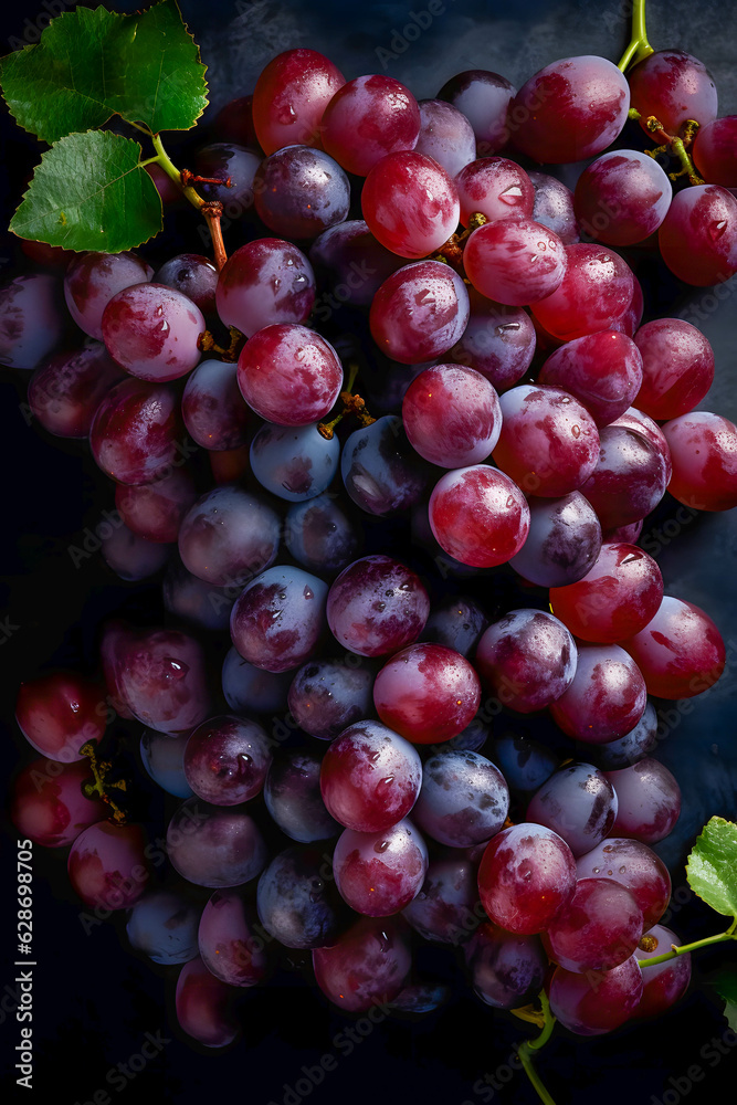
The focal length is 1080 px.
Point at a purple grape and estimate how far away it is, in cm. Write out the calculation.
Location: (526, 877)
Opposite edges: (517, 933), (536, 824)
Apparent size = √((536 - 517)² + (933 - 824)²) = 111 px
True size ≈ 2.4 cm
Depth = focal length × true size / apparent size = 1080 × 2.4 / 111 = 23.4 cm
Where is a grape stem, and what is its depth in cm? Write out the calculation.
Location: (193, 199)
Opposite edges: (153, 135), (227, 260)
Apparent size = √((227 - 153)² + (260 - 135)²) = 145 px
True size ≈ 3.4 cm
Depth = focal length × true size / apparent size = 1080 × 3.4 / 145 = 25.3 cm
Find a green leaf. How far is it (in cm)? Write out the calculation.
Location: (91, 196)
Opposite edges: (19, 207), (155, 187)
Apparent size = √((155 - 19)² + (207 - 187)²) = 137 px
True size ≈ 3.2 cm
Depth = focal length × true size / apparent size = 1080 × 3.2 / 137 = 25.2 cm
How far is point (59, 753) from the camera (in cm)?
27.5
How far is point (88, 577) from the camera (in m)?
0.278
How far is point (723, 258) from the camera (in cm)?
27.7
